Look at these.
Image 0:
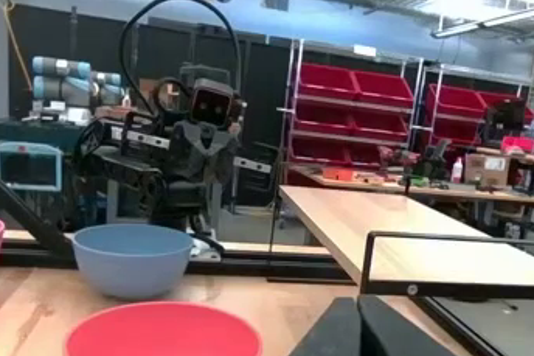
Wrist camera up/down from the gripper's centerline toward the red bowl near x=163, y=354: Down
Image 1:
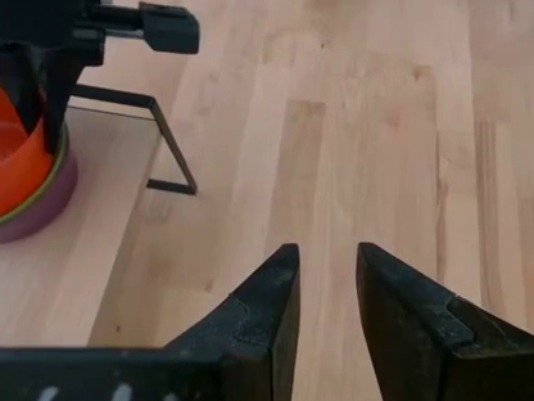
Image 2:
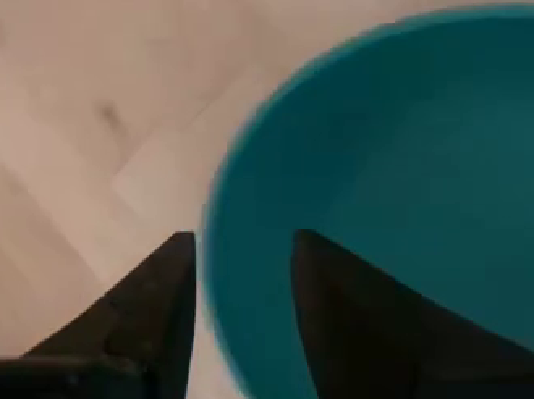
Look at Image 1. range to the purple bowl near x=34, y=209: 276mm
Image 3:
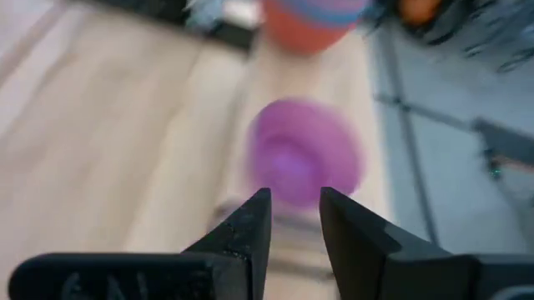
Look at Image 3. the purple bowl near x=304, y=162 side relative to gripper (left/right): Right
